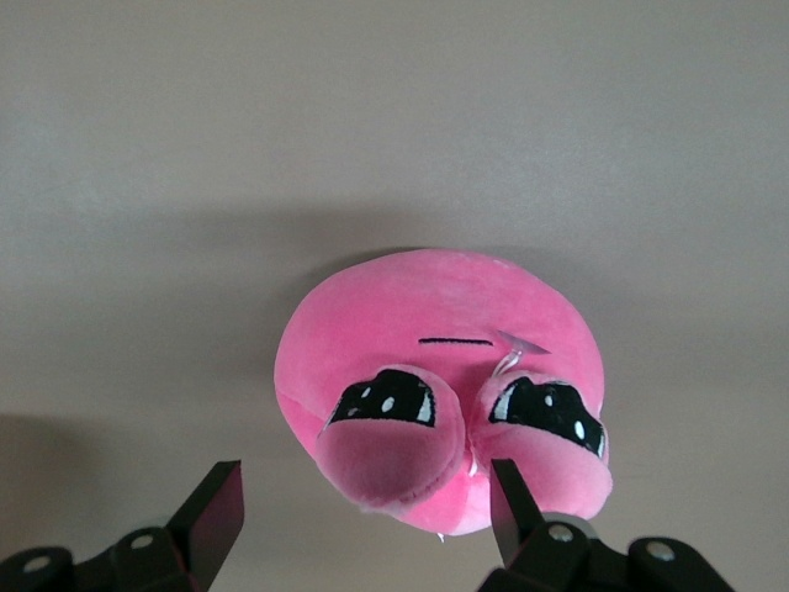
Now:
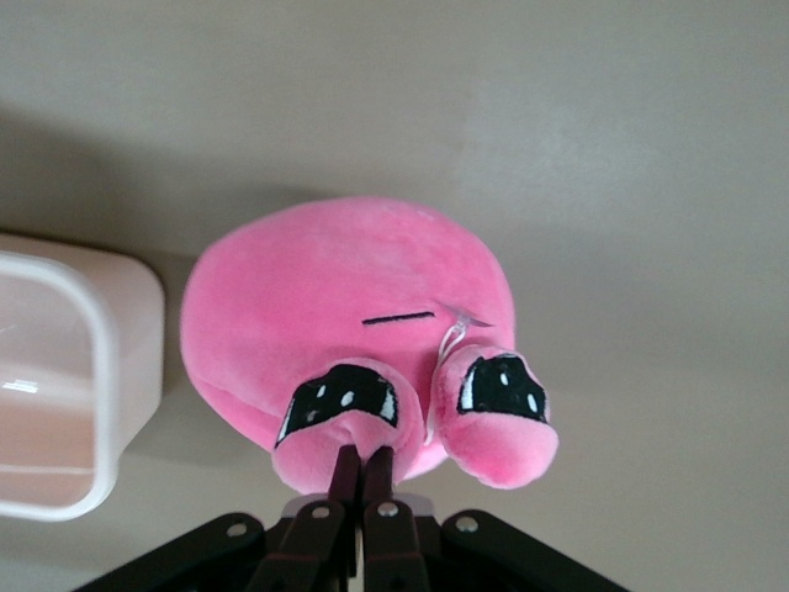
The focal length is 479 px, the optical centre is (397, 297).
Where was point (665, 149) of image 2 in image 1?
[579, 191]
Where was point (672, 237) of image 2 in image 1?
[616, 305]
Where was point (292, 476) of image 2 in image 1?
moved
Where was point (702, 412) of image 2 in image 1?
[713, 534]
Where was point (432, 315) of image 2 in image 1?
moved
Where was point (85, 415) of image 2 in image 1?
out of view
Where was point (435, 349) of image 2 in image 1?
moved
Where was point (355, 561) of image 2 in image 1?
on the gripper
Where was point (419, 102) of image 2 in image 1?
[236, 182]
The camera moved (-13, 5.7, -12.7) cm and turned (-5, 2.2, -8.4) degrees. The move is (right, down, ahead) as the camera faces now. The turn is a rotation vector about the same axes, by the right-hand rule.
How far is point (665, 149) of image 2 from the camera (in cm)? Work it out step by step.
Match in image 1: (579, 191)
Lens distortion: small
Without the rotation = (579, 191) rotated by (5, -2.2, 8.4) degrees = (578, 175)
Parallax in x = 578 − 665 = -87 px
Pixels from centre = 578 − 397 = 181 px
Depth = (focal length × move right − pixels from centre × move ahead) / parallax = (479 × (-13) − 181 × (-12.7)) / (-87) = (-6227 − (-2298.7)) / (-87) = -3928.3 / (-87) = 45.2 cm
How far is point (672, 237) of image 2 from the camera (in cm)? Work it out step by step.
Match in image 1: (616, 305)
Lens distortion: small
Without the rotation = (616, 305) rotated by (5, -2.2, 8.4) degrees = (594, 294)
Parallax in x = 594 − 672 = -78 px
Pixels from centre = 594 − 397 = 197 px
Depth = (focal length × move right − pixels from centre × move ahead) / parallax = (479 × (-13) − 197 × (-12.7)) / (-78) = (-6227 − (-2501.9)) / (-78) = -3725.1 / (-78) = 47.8 cm
